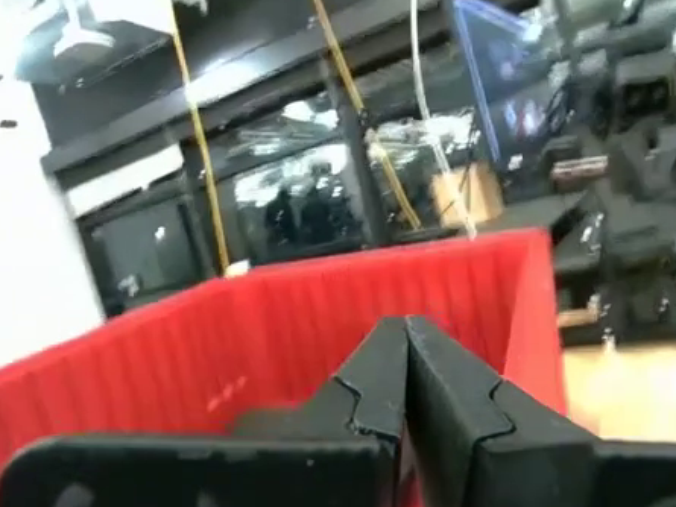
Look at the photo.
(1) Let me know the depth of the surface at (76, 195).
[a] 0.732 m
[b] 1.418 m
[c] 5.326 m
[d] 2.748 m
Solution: [c]
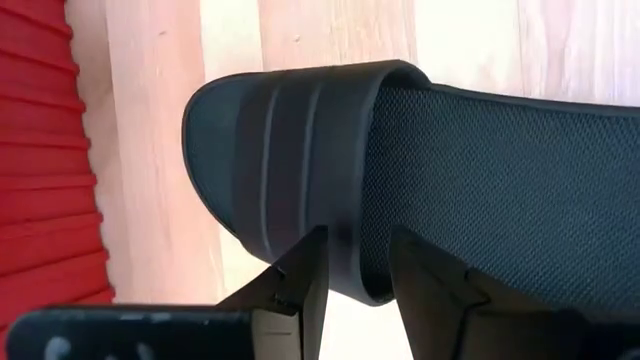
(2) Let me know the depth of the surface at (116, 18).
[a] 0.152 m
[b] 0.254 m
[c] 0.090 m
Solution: [b]
